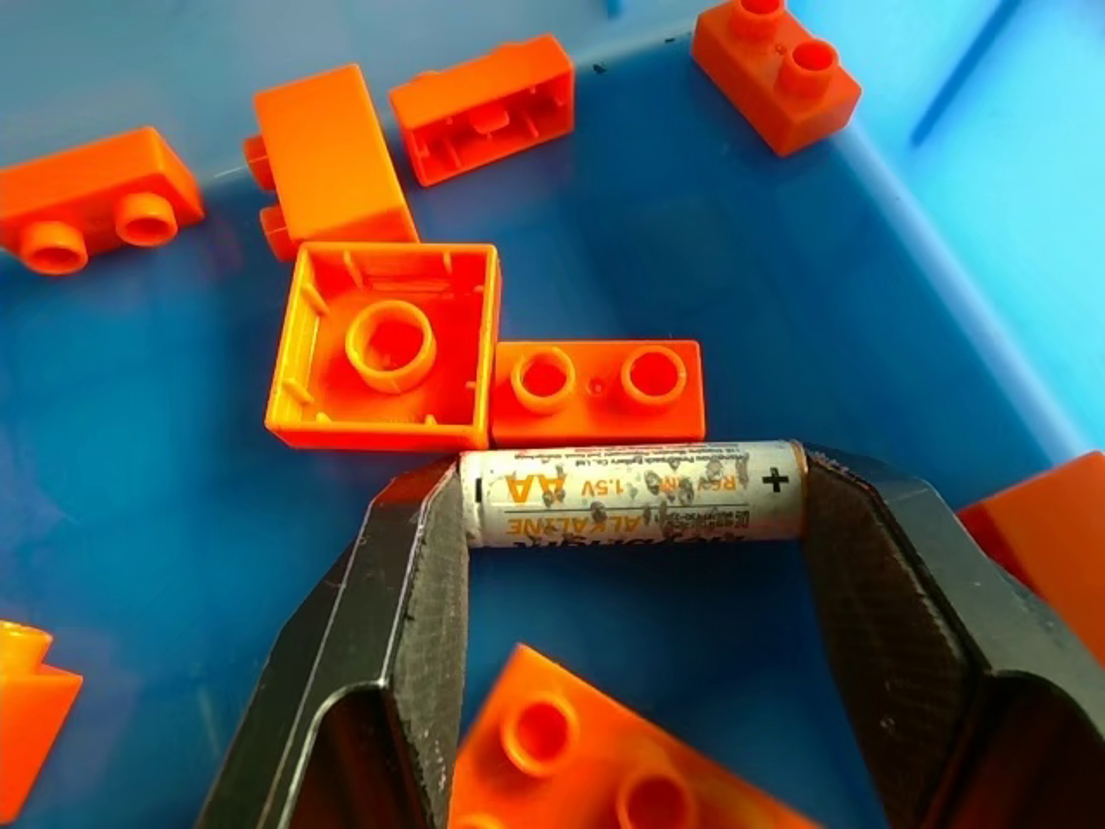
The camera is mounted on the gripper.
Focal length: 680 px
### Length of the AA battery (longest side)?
Around 4.7 cm

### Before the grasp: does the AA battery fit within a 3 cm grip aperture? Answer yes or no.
Yes

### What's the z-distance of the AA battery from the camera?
Around 9.5 cm

